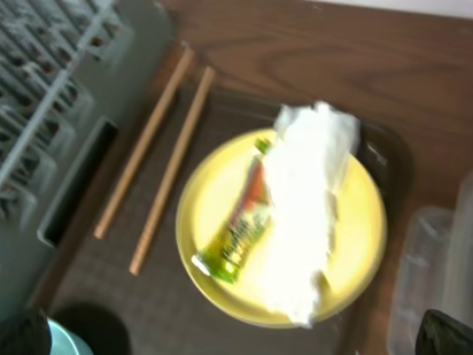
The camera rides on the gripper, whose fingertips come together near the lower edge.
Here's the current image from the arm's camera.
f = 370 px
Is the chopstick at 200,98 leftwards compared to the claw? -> Yes.
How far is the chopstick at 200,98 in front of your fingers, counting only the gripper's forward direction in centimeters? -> 36 cm.
